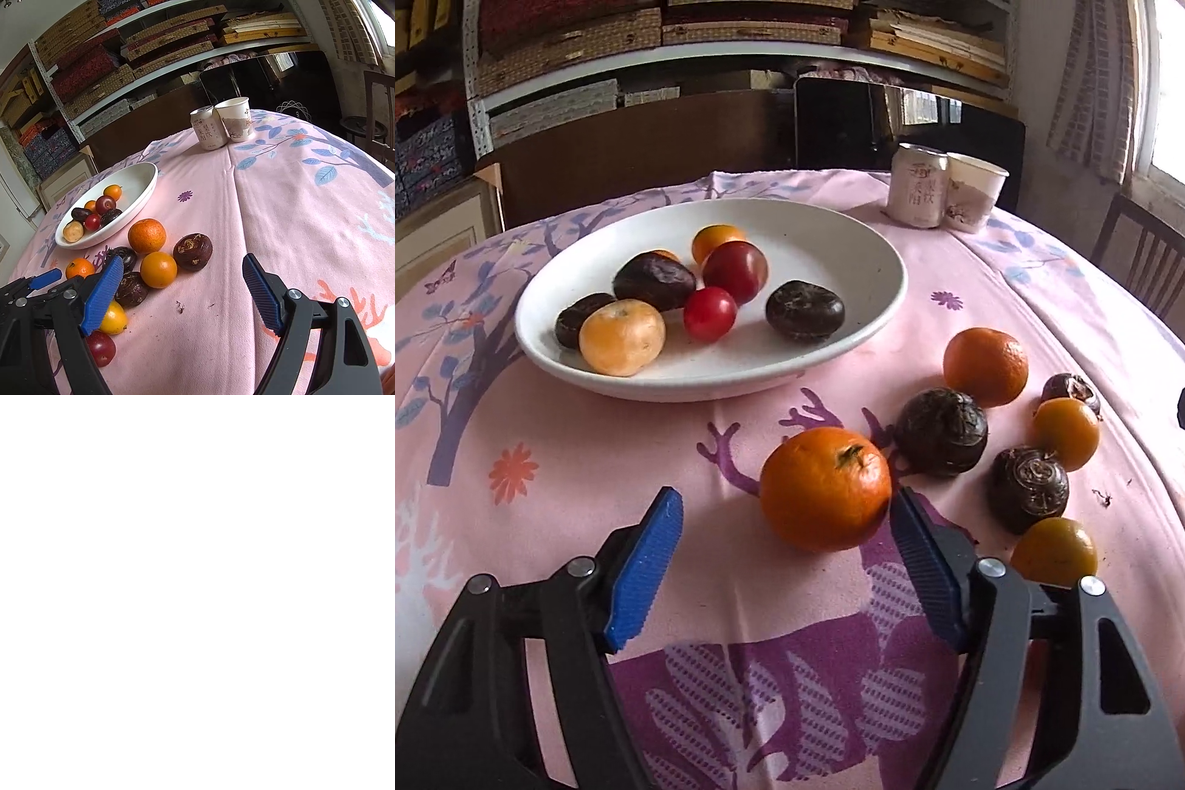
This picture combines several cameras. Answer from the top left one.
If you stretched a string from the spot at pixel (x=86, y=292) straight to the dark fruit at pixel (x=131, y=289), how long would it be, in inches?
approx. 4.1 in
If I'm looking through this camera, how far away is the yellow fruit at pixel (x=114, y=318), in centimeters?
approx. 13.4 cm
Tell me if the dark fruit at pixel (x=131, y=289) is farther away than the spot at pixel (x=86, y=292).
yes
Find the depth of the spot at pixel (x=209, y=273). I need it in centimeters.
approx. 17.1 cm
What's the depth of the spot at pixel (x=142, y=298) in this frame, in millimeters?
approx. 161 mm
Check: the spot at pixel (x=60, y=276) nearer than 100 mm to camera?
no
